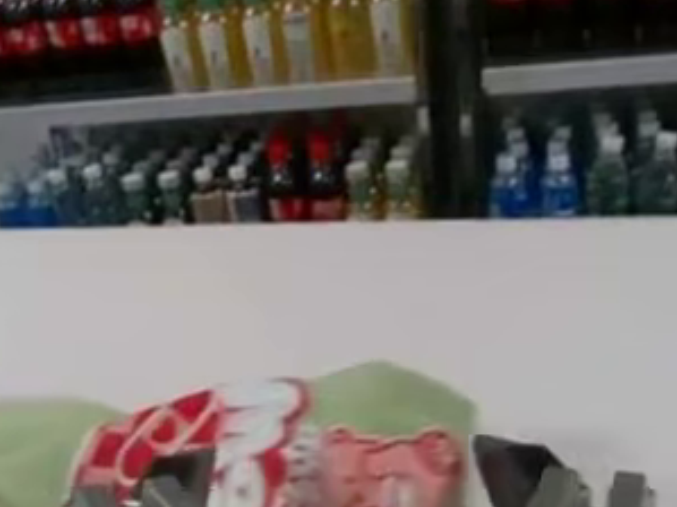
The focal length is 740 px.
- For pixel (78, 404) and pixel (266, 148), which is farther from the camera?
A) pixel (78, 404)
B) pixel (266, 148)
- B)
- I want the one farther from the camera, pixel (343, 114) or pixel (653, 469).
A) pixel (653, 469)
B) pixel (343, 114)
- B)
- Depth-wise, which is further back, pixel (621, 392) or pixel (612, 231)?
A) pixel (621, 392)
B) pixel (612, 231)
- B)
